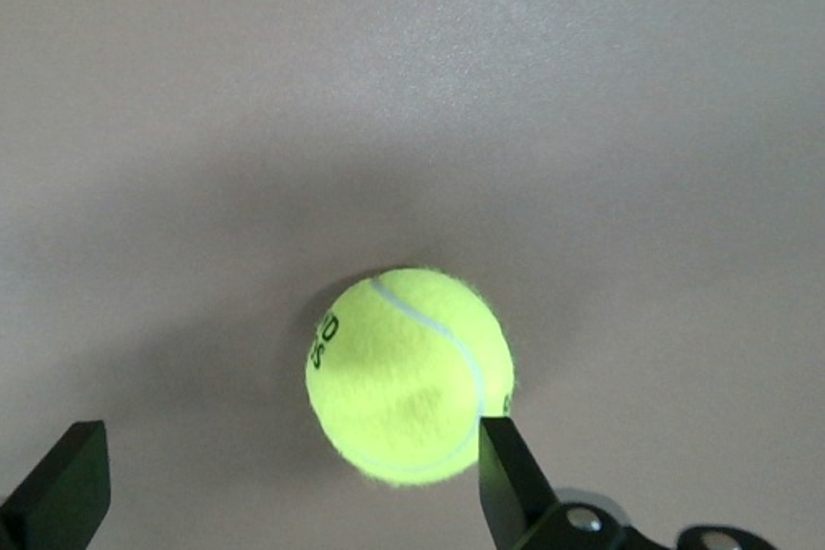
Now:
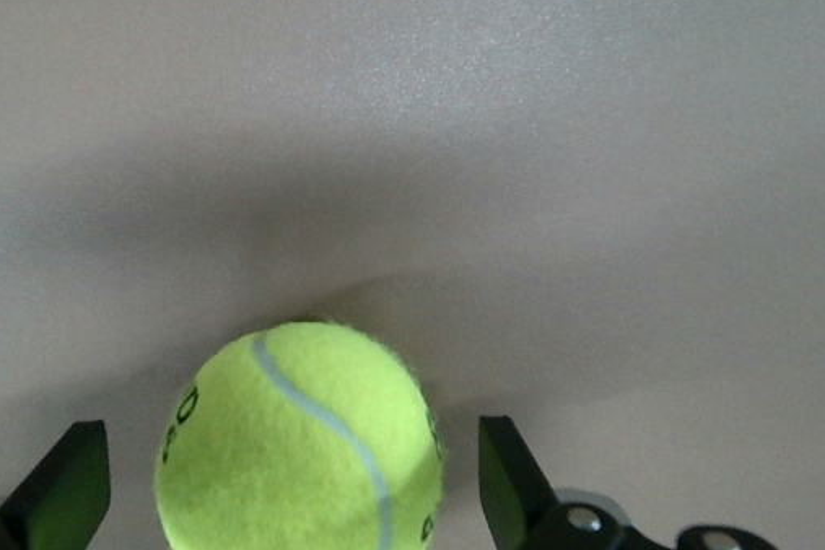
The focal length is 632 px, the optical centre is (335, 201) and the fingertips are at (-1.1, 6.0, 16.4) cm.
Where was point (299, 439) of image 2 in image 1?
[419, 340]
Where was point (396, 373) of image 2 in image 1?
[476, 298]
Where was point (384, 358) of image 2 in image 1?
[466, 288]
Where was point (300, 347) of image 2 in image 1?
[408, 282]
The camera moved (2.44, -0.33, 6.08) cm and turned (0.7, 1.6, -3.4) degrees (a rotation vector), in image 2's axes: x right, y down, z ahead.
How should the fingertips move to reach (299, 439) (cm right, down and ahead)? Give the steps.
Match in image 1: (419, 340)
Lens distortion: small
With the camera's turn undone = (419, 340) rotated by (-0.7, -1.6, 3.4) degrees = (393, 352)
Shift in x = 393 - 299 = 94 px
Pixels from centre = 393 - 335 = 58 px
Depth = (focal length * move right - pixels from centre * move ahead) / shift = (632 * 2.44 - 58 * 6.08) / 94 = (1542.08 - 352.64) / 94 = 1189.44 / 94 = 12.7 cm
Right of the camera = (x - centre x) * depth / focal length = (299 - 335) * 12.7 / 632 = -0.7 cm
Down from the camera = (y - centre y) * depth / focal length = (439 - 201) * 12.7 / 632 = 4.8 cm
Offset = (right, down, depth) - fingertips = (-0.7, 4.8, 12.7) - (-1.1, 6.0, 16.4) = (0.4, -1.2, -3.7) cm
If I closed now, would that point be between the fingertips? maybe
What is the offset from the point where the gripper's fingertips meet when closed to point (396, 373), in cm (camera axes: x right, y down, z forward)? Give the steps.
Match in image 1: (476, 298)
Lens distortion: small
With the camera's turn undone = (476, 298) rotated by (-0.7, -1.6, 3.4) degrees = (452, 313)
Shift in y = 313 - 373 = -60 px
Pixels from centre = 313 - 201 = 112 px
Depth = (focal length * move down - pixels from centre * move ahead) / shift = (632 * (-0.33) - 112 * 6.08) / (-60) = (-208.56 - 680.96) / (-60) = -889.52 / (-60) = 14.8 cm
Right of the camera = (x - centre x) * depth / focal length = (396 - 335) * 14.8 / 632 = 1.4 cm
Down from the camera = (y - centre y) * depth / focal length = (373 - 201) * 14.8 / 632 = 4.0 cm
Offset = (right, down, depth) - fingertips = (1.4, 4.0, 14.8) - (-1.1, 6.0, 16.4) = (2.5, -2.0, -1.6) cm
If I closed now, would that point be between the fingertips? no
